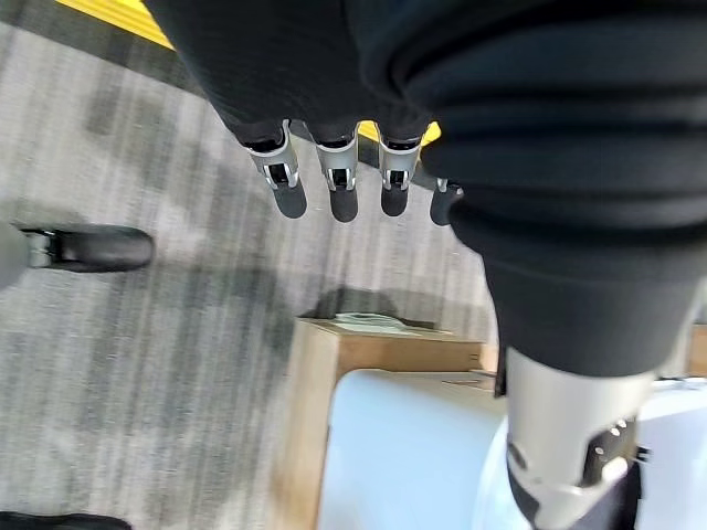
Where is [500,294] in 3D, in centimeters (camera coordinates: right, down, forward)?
(2.7, 0.2, 6.7)

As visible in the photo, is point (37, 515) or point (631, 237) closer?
point (631, 237)

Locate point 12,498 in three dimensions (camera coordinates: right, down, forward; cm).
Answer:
(-47.7, 29.2, 46.2)

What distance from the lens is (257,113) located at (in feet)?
0.285

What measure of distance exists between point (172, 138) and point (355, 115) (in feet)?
1.827

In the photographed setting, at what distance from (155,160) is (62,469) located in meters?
0.465

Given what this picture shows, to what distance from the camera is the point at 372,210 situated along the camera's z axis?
70.2 centimetres

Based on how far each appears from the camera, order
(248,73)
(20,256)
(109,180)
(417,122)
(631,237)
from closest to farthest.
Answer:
(631,237)
(248,73)
(417,122)
(20,256)
(109,180)

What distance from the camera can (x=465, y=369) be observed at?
0.579m

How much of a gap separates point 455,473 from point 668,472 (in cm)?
32.3

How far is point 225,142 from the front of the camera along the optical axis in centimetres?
56.6

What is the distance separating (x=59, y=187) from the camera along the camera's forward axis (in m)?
0.475

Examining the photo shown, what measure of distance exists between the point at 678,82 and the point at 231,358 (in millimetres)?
616

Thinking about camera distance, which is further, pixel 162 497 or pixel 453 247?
pixel 453 247

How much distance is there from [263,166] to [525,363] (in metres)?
0.123

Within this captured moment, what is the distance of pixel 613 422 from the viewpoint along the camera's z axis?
2.49 inches

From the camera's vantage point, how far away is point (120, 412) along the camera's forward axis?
516mm

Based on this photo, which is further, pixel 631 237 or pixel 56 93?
pixel 56 93

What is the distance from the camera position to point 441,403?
0.994ft

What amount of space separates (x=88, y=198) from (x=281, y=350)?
364 millimetres

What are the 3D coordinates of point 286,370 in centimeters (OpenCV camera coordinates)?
(-13.4, 15.4, 62.4)

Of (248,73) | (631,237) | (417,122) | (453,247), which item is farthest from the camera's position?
(453,247)

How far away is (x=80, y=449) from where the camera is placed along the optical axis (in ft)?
1.627
